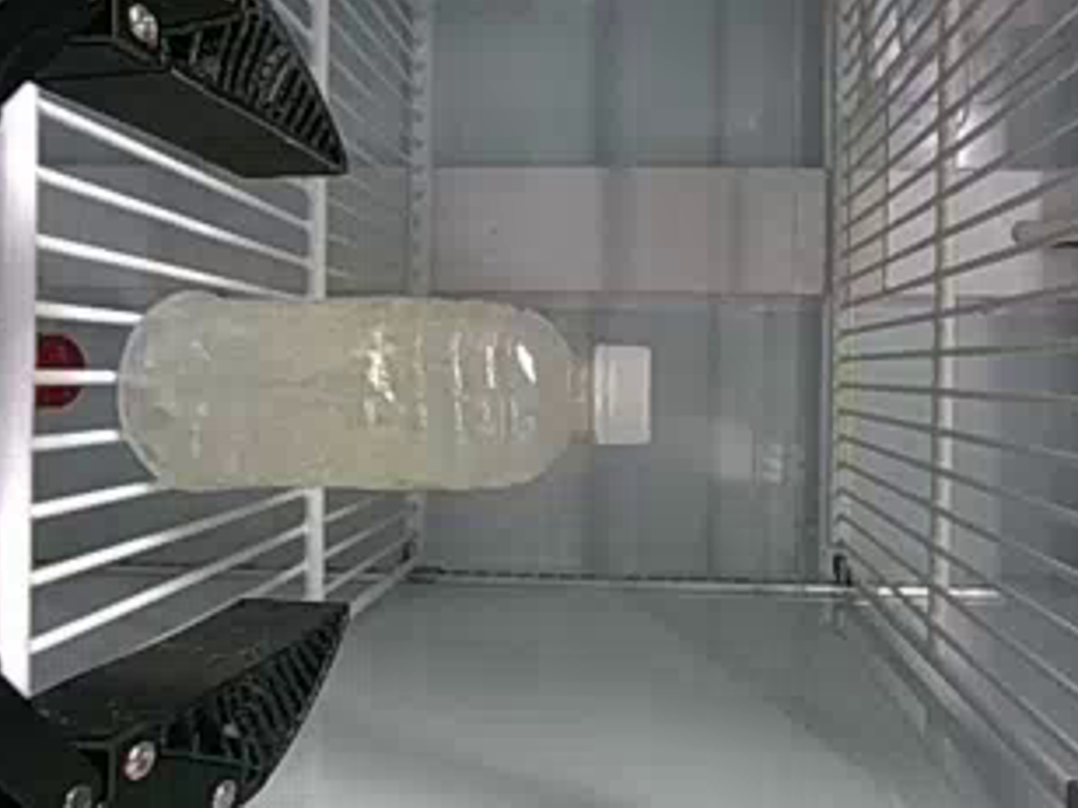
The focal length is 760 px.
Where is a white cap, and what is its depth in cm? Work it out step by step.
Pixel: (621, 362)
Opposite edges: (623, 348), (623, 442)
Apparent size = 442 - 348 = 94 px
Physical size: about 2.8 cm
Distance from the camera = focal length * physical size / apparent size = 760 * 2.8 / 94 = 22.6 cm
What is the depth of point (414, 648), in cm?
37.3
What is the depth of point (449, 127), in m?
0.53
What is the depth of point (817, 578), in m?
0.50
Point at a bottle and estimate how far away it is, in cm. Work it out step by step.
Pixel: (365, 393)
Opposite edges: (120, 391), (649, 391)
Apparent size = 649 - 120 = 529 px
Physical size: about 15.1 cm
Distance from the camera = focal length * physical size / apparent size = 760 * 15.1 / 529 = 21.7 cm
